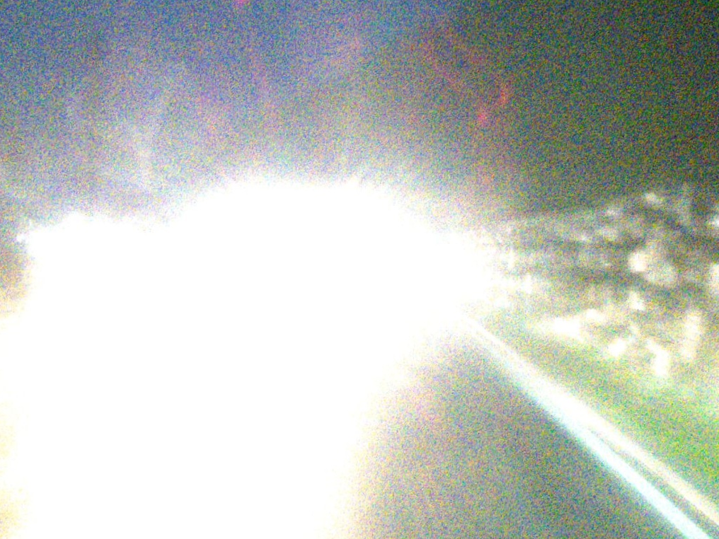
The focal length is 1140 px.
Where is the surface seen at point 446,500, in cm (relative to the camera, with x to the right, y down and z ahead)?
(56, 141, 731)

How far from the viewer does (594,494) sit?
755 centimetres

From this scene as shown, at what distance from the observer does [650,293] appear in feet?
44.3

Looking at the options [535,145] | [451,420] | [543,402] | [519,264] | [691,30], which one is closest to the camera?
[451,420]

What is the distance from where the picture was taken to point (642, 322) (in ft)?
44.4

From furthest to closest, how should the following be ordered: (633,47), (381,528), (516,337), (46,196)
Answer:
1. (46,196)
2. (633,47)
3. (516,337)
4. (381,528)

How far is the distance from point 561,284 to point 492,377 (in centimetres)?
663

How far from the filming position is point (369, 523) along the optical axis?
6.72m

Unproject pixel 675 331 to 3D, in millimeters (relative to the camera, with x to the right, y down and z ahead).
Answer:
(3404, 636, 12126)

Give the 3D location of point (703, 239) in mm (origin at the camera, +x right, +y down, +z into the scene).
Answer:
(3580, -296, 11687)

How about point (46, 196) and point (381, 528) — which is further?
point (46, 196)

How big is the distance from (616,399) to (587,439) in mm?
1378

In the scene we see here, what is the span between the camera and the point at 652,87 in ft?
103

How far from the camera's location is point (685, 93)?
29.4 m

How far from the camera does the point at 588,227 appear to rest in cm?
1922

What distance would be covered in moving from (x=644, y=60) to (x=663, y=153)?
389 cm

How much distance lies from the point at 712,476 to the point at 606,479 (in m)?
0.78

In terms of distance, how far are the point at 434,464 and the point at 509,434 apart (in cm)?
148

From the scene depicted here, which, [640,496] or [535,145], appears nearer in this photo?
[640,496]

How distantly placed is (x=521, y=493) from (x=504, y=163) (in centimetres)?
4549

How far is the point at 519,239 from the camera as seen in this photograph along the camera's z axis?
93.6 ft

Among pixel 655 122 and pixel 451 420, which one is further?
pixel 655 122

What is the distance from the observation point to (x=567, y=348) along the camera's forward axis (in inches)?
669
